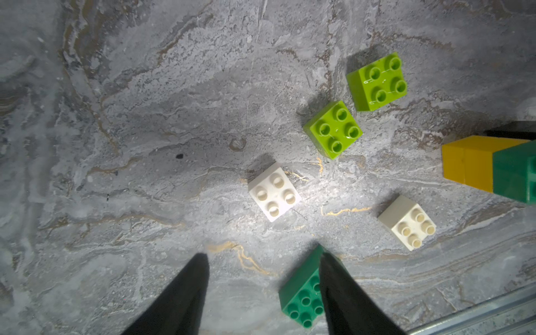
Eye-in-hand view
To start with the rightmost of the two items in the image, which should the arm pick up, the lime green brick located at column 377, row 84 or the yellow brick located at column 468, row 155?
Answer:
the yellow brick
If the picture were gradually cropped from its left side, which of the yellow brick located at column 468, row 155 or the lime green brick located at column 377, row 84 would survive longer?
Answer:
the yellow brick
